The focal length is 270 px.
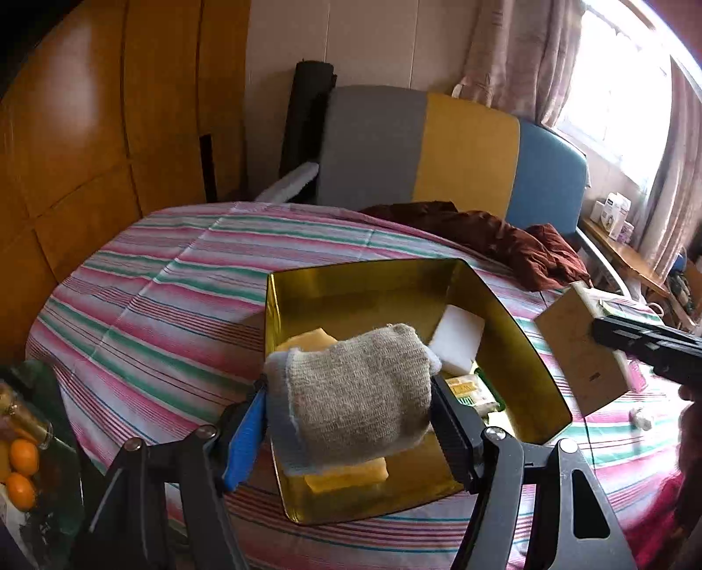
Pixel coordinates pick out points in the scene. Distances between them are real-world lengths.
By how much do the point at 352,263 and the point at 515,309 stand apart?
0.27 meters

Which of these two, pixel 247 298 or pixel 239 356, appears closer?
pixel 239 356

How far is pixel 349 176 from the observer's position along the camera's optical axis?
94.1cm

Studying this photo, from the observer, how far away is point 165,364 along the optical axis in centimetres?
26.3

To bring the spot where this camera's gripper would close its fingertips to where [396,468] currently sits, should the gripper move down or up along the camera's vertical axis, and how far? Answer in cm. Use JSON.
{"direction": "down", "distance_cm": 10.9}

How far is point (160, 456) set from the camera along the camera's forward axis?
60 millimetres

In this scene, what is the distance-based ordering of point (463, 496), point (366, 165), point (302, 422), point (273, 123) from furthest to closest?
1. point (273, 123)
2. point (366, 165)
3. point (463, 496)
4. point (302, 422)

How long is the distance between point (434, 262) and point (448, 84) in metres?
1.07

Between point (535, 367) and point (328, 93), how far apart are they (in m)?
1.17

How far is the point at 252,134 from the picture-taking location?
1139mm

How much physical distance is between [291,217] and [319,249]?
144mm

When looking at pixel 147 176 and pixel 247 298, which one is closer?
pixel 247 298

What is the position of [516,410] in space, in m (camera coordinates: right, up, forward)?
(0.190, -0.118, 0.248)

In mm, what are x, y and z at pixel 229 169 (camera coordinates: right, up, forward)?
(-580, 666, 1086)

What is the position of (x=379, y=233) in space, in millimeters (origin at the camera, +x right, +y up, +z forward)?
(58, 144, 507)

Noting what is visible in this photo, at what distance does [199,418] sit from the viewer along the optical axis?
223 millimetres

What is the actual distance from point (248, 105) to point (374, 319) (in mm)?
1369

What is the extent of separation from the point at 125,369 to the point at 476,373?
41.6cm

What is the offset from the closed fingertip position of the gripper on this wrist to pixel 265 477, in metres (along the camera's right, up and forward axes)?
(-0.073, -0.113, 0.062)

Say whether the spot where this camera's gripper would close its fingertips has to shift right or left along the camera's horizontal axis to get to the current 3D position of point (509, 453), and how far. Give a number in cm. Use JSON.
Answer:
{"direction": "right", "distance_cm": 4.5}

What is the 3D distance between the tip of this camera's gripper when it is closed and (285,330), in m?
0.20

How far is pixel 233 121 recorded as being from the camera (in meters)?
0.98

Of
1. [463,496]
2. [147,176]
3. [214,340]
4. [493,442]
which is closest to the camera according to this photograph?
[493,442]

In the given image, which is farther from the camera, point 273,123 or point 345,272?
point 273,123

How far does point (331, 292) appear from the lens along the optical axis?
0.36 metres

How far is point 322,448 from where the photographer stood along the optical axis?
0.09 m

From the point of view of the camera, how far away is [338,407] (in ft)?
0.31
